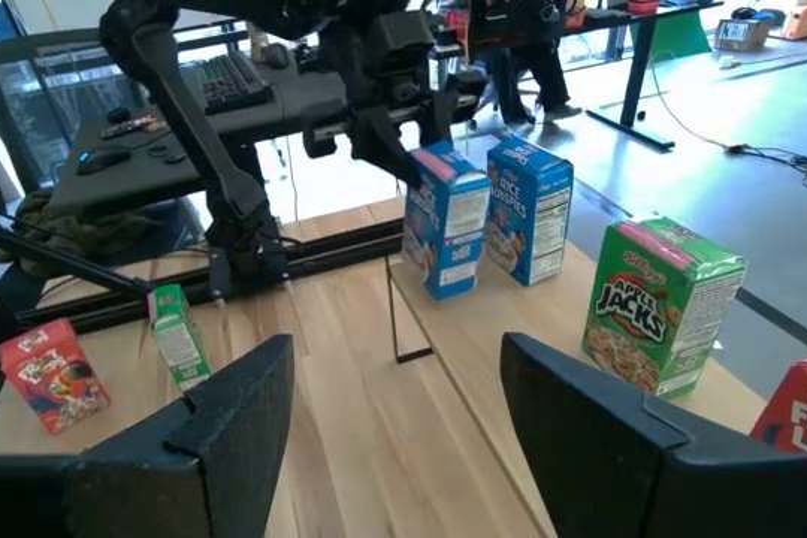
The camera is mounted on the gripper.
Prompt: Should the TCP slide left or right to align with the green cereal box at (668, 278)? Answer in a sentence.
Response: The side of the gripper that the green cereal box at (668, 278) is on is the right.

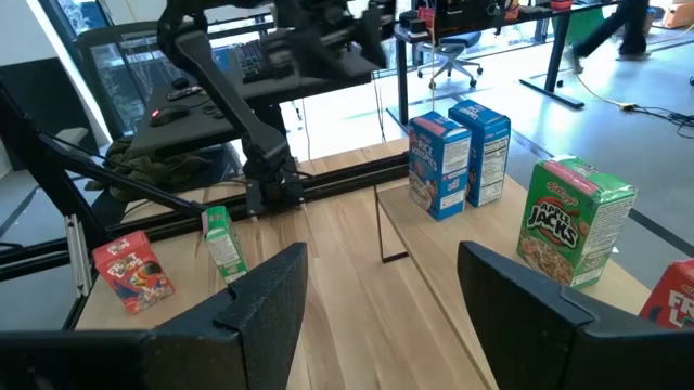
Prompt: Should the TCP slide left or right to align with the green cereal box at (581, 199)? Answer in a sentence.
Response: The side of the gripper that the green cereal box at (581, 199) is on is the right.

